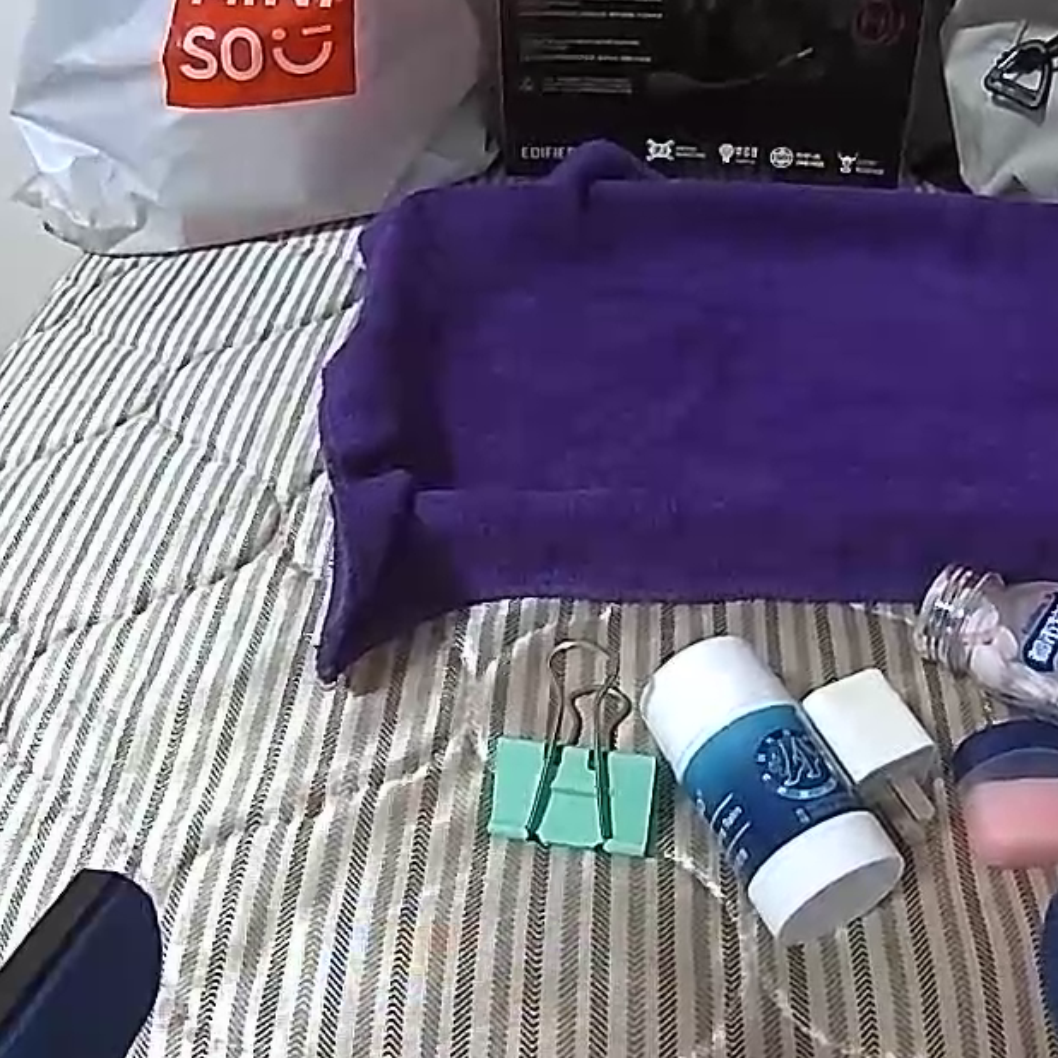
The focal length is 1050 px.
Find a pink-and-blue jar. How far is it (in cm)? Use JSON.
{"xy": [1024, 791], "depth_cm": 25.7}
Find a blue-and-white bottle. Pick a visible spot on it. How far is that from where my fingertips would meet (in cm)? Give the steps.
Where the fingertips would meet: at (603, 853), depth: about 13.1 cm
Blue-and-white bottle: at (767, 788), depth: about 24.2 cm
Ahead = object depth - fingertip depth = 24.2 - 13.1 = 11.1 cm
Right of the fingertips: about 3.8 cm
Down from the fingertips: about 1.4 cm
Total distance = sqrt(ahead^2 + right^2 + down^2) = sqrt(11.1^2 + 3.8^2 + 1.4^2) = 11.8 cm
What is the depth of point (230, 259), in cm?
48.1
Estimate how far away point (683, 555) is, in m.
0.312
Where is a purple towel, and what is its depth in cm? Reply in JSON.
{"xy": [776, 403], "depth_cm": 38.7}
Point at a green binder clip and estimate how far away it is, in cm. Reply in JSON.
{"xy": [579, 788], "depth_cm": 26.6}
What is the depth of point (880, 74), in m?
0.477
